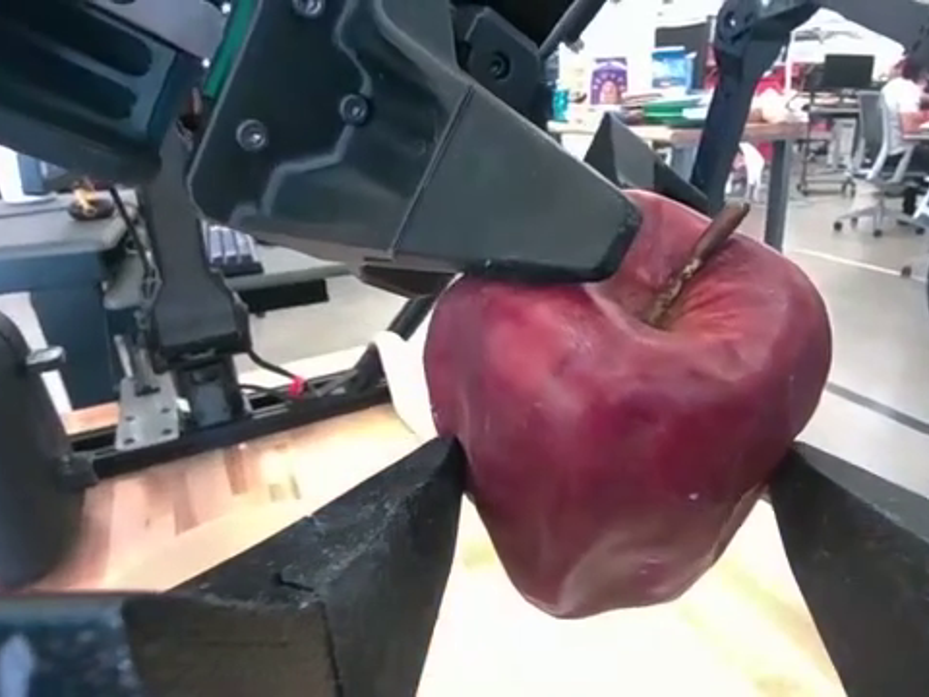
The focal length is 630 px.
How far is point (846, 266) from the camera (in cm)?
413.9
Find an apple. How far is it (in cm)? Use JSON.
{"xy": [626, 415], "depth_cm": 8.7}
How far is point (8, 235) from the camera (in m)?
0.862
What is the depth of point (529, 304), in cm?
10.1
